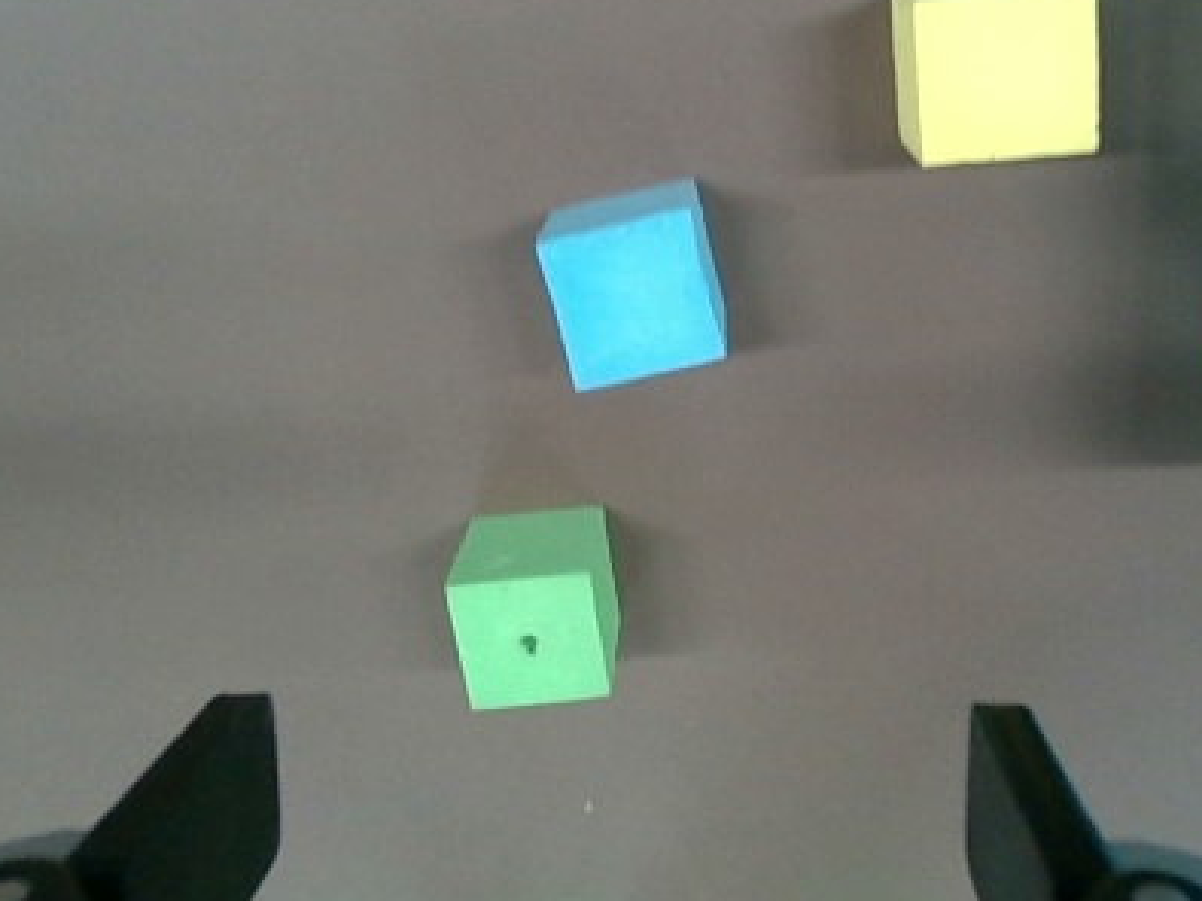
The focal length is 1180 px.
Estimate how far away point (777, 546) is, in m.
0.538
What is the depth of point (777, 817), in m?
0.584
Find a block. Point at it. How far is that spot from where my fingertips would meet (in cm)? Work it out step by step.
Where the fingertips would meet: pixel (632, 728), depth ≈ 16.4 cm
Block: pixel (625, 257), depth ≈ 43.8 cm
Ahead = object depth - fingertip depth = 43.8 - 16.4 = 27.4 cm
Right of the fingertips ≈ -2.1 cm
Down from the fingertips ≈ -7.6 cm
Straight-line distance = sqrt(ahead^2 + right^2 + down^2) = sqrt(27.4^2 + (-2.1)^2 + (-7.6)^2) = 28.5 cm
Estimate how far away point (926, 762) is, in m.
0.574
